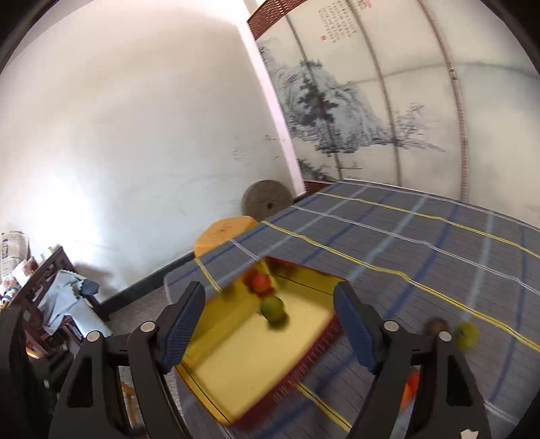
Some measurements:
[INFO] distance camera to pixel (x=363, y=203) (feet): 1.7
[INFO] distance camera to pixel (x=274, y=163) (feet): 5.9
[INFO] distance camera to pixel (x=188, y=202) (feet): 5.1
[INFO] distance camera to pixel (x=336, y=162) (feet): 4.6
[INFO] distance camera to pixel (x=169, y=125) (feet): 4.3
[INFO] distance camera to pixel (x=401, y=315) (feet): 0.7
